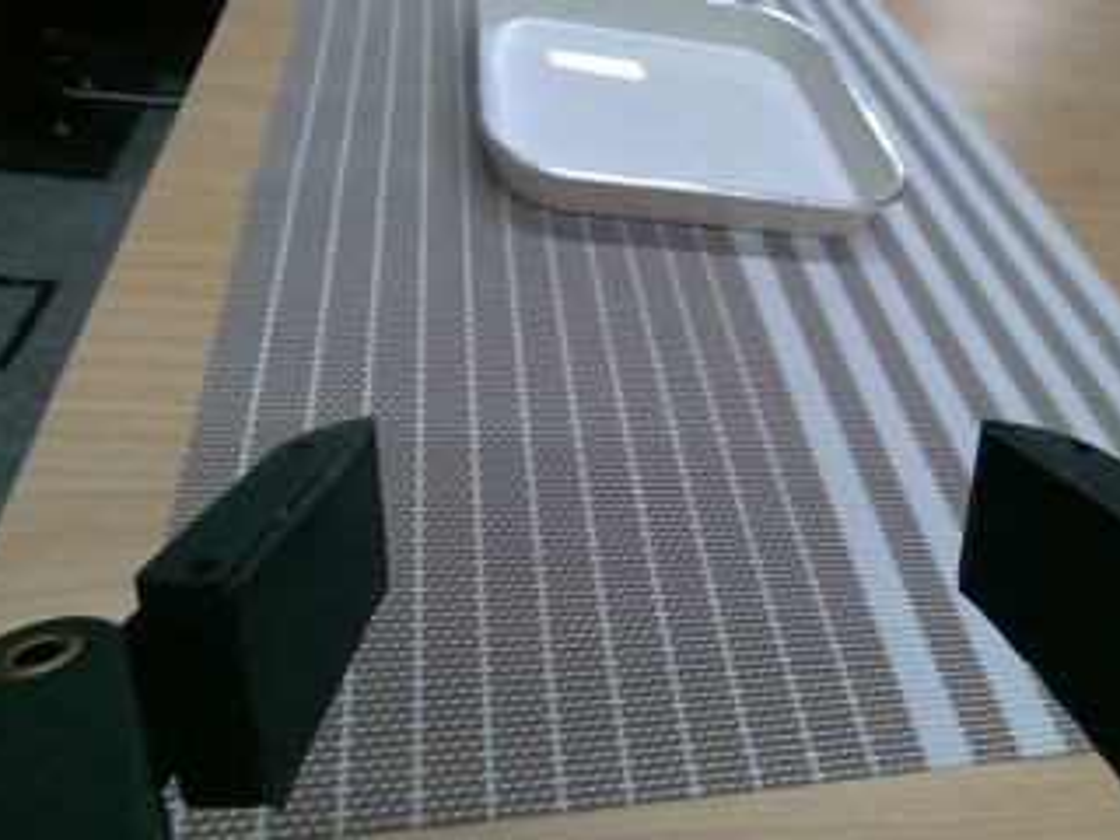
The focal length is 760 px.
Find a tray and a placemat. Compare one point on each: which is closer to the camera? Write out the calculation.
Tray: at (673, 113), depth: about 30.1 cm
Placemat: at (677, 404), depth: about 20.4 cm
Depths: 20.4 < 30.1
Closer: placemat
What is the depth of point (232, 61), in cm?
26.7
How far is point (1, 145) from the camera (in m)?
1.146
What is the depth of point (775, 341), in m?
0.227
